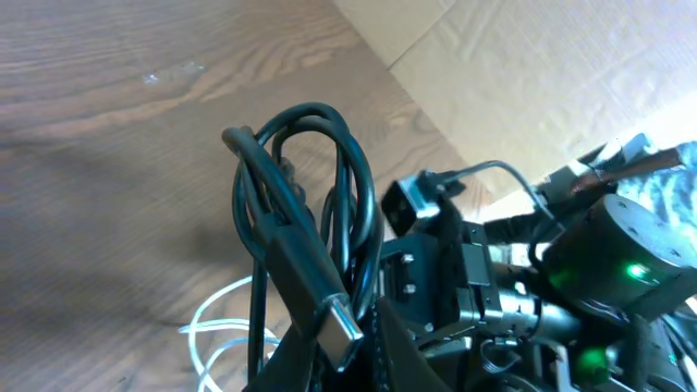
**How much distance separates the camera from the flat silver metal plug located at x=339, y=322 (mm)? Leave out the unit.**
67

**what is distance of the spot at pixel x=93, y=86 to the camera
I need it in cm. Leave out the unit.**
33.7

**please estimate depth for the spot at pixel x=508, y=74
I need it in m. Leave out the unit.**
0.724

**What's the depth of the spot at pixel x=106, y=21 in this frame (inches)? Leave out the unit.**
15.1

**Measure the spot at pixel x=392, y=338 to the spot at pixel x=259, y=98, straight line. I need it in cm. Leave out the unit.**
46.1

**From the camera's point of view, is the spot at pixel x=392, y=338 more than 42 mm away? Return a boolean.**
true

